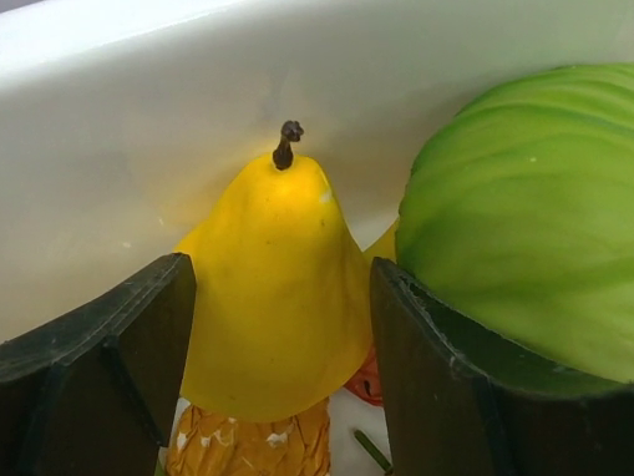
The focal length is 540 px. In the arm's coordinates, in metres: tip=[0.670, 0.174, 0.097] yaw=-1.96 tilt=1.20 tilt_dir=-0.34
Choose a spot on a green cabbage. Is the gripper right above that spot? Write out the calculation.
Green cabbage: at (609, 206)
Spot straight below the gripper: (279, 265)
Offset right in the picture ≈ 0.067 m
Offset up in the picture ≈ -0.001 m
Picture right, in the arm's axes = (cos(yaw), sin(yaw)) = (cos(-1.96), sin(-1.96)) = (-0.379, -0.925)
Picture up, in the arm's axes = (-sin(yaw), cos(yaw)) = (0.925, -0.379)
Move = offset right · picture right + offset up · picture up = 0.067 · (-0.379, -0.925) + (-0.001) · (0.925, -0.379) = (-0.026, -0.062) m
New position = tip + move = (0.670, 0.174) + (-0.026, -0.062) = (0.644, 0.112) m
Length of the move = √((-0.026)² + (-0.062)²) = 0.067 m
Lined up (within 0.02 m)? 0.067 ≥ 0.02, so no
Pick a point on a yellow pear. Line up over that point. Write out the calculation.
Yellow pear: at (279, 337)
Spot straight below the gripper: (279, 265)
Offset right in the picture ≈ 0.001 m
Offset up in the picture ≈ -0.019 m
Picture right, in the arm's axes = (cos(yaw), sin(yaw)) = (cos(-1.96), sin(-1.96)) = (-0.379, -0.925)
Picture up, in the arm's axes = (-sin(yaw), cos(yaw)) = (0.925, -0.379)
Move = offset right · picture right + offset up · picture up = 0.001 · (-0.379, -0.925) + (-0.019) · (0.925, -0.379) = (-0.018, 0.006) m
New position = tip + move = (0.670, 0.174) + (-0.018, 0.006) = (0.652, 0.180) m
Length of the move = √((-0.018)² + 0.006²) = 0.019 m
Lined up already (within 0.02 m)? 0.019 < 0.02, so yes
